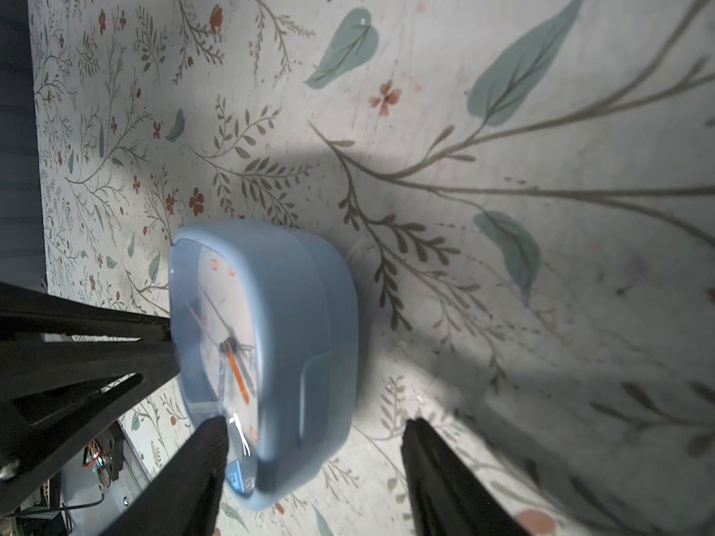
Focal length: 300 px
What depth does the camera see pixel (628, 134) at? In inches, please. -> ~3.1 inches
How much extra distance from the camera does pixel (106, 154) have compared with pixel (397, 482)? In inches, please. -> ~4.8 inches
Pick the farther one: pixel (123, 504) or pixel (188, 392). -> pixel (123, 504)
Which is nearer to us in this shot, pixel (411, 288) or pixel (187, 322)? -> pixel (411, 288)
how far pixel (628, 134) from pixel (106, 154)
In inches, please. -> ~13.7 inches
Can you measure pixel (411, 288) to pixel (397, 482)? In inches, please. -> ~2.9 inches
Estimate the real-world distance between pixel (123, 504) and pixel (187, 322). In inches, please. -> ~14.2 inches
